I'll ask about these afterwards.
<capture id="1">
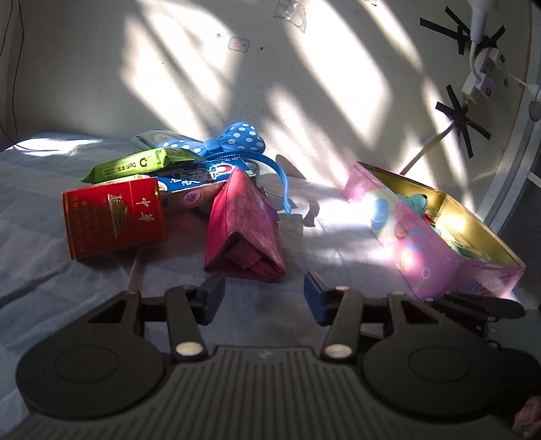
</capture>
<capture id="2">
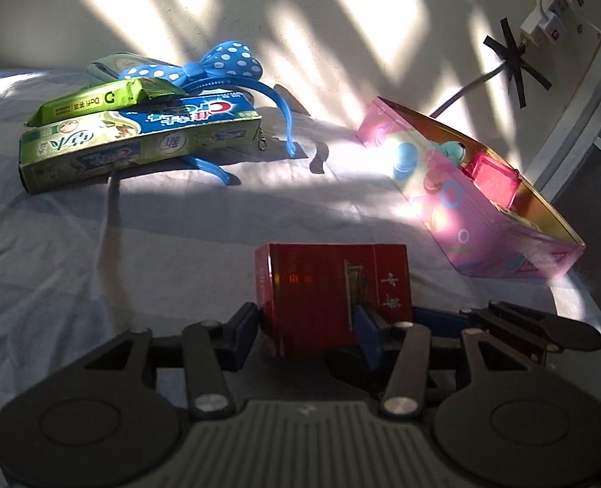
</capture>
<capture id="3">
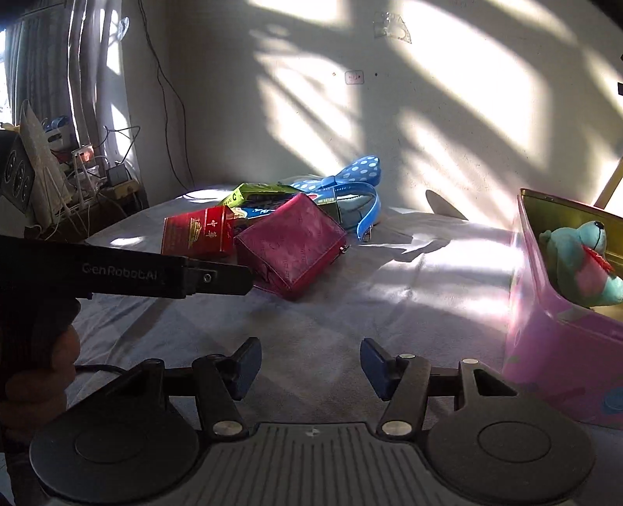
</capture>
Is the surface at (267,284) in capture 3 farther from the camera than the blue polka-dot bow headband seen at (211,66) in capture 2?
no

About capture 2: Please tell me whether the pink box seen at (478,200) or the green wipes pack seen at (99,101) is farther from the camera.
the pink box

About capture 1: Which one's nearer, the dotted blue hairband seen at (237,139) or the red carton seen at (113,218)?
the red carton

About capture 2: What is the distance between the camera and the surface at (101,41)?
about 313 millimeters

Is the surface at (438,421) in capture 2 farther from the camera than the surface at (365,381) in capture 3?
no

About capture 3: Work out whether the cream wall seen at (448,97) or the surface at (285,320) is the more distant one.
the cream wall seen at (448,97)

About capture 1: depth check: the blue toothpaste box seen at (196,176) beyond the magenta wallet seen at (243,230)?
yes

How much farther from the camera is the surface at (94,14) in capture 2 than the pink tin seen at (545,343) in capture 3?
172 millimeters

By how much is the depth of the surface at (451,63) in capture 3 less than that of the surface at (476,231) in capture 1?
126 millimeters

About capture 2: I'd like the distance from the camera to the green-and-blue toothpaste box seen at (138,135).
about 197 millimeters

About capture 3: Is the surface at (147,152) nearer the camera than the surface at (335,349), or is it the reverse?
the surface at (335,349)

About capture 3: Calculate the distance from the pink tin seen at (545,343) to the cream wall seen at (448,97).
about 362 millimeters

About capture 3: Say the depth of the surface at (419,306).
about 220 millimeters

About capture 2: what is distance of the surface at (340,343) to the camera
about 145 millimeters

